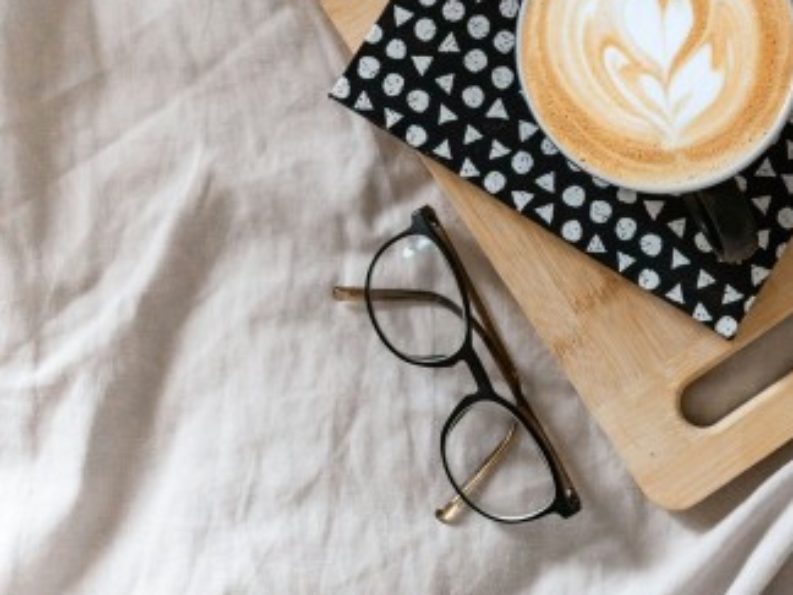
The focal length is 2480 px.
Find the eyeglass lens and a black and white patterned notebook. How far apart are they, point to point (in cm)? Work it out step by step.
Eyeglass lens: at (417, 299), depth: about 104.2 cm
Black and white patterned notebook: at (498, 128), depth: about 103.3 cm
Difference in the image plane: about 8.0 cm
Depth difference = 104.2 - 103.3 = 0.9 cm
Distance = sqrt(difference in the image plane^2 + depth difference^2) = sqrt(8.0^2 + 0.9^2) = 8.1 cm
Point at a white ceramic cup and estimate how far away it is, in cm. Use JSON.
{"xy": [703, 192], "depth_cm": 98.7}
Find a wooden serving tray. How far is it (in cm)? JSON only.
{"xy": [630, 319], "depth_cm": 103.7}
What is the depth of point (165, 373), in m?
1.044
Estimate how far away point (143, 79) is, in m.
1.049
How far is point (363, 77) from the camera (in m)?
1.032
